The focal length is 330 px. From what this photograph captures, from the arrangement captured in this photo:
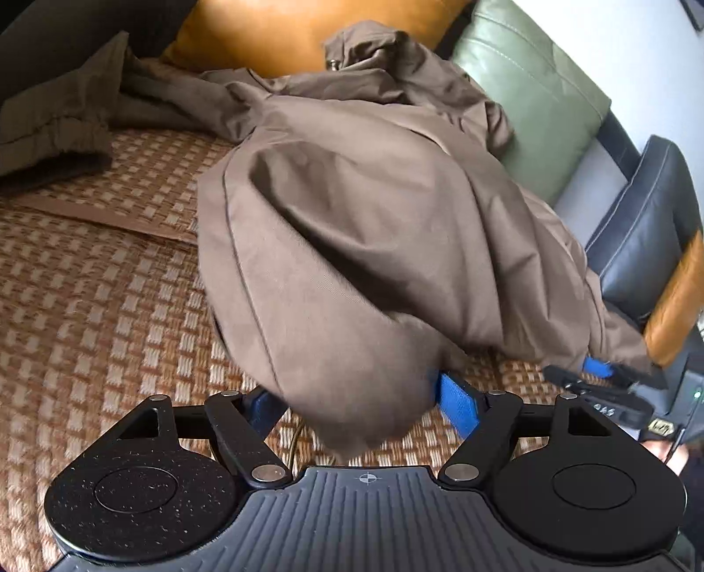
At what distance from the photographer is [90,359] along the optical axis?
158 millimetres

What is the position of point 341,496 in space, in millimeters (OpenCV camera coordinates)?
(-4, 37, 54)

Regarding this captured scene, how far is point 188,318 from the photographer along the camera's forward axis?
0.217 metres

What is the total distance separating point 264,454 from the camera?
0.067m

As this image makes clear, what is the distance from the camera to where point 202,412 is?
8.8 cm

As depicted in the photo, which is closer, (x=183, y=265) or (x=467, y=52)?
(x=183, y=265)

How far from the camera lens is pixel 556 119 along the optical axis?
0.533 m

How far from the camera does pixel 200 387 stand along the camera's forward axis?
193 mm

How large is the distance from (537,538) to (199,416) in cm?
9.2

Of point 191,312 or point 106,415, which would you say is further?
point 191,312

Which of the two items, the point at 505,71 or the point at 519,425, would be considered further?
the point at 505,71

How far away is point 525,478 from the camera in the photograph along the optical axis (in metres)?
0.054

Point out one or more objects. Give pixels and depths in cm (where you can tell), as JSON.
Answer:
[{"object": "brown garment", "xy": [352, 211]}, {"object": "dark chair", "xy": [642, 237]}, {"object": "green cushion", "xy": [536, 92], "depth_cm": 48.6}, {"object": "orange cushion", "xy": [286, 31], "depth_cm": 34.8}, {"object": "woven seat mat", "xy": [88, 330], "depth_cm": 16.7}]

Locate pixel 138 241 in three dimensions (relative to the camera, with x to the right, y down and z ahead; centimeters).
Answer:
(-18.5, -5.0, 22.5)

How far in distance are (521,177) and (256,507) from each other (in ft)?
2.468

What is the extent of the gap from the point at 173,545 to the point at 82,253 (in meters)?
0.258

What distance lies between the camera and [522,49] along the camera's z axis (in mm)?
441

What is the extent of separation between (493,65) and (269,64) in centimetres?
39.0
